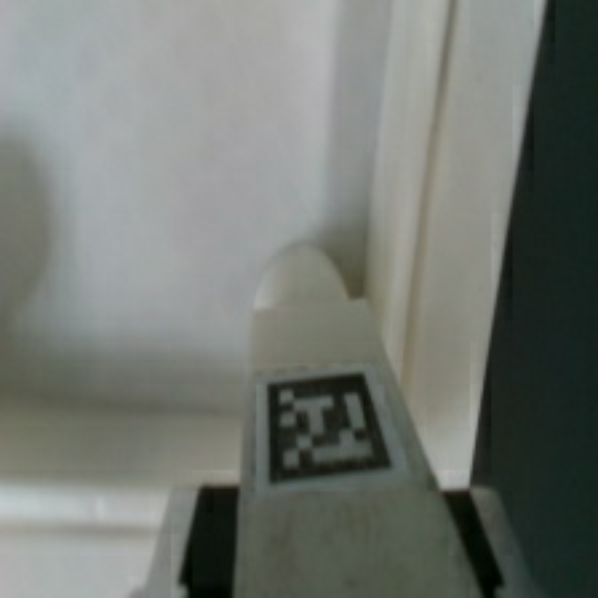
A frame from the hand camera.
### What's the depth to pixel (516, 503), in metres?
The camera is 0.159 m from pixel (516, 503).

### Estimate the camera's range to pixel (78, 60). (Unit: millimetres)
Somewhere near 120 mm.

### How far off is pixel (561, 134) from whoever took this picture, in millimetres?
Roughly 134 mm from the viewpoint.

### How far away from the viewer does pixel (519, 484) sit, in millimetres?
Maybe 158 mm.

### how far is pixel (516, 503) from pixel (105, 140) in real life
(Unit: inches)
About 6.3 in apart.

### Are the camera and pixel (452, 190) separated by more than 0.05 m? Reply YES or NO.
YES

